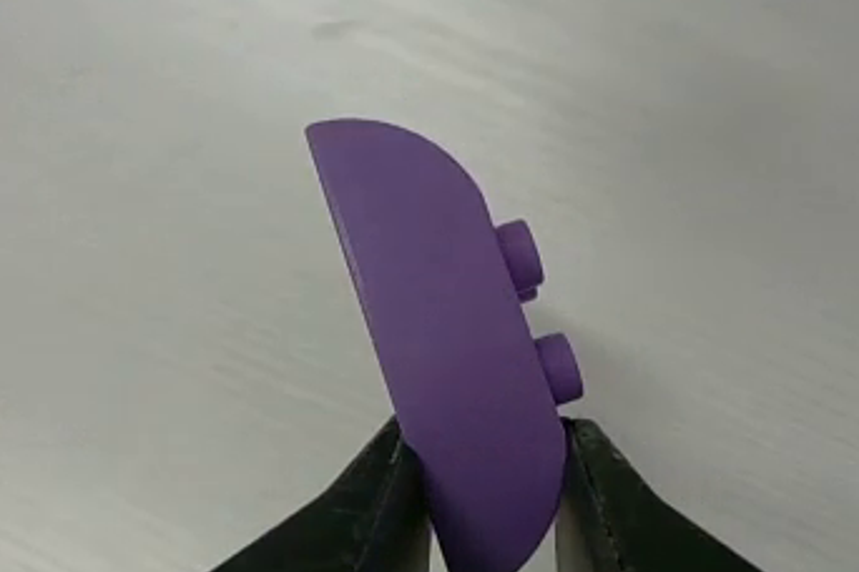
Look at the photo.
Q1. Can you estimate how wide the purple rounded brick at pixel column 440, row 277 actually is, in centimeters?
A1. 1.8 cm

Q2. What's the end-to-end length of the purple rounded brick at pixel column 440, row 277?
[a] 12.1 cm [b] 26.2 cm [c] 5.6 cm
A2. c

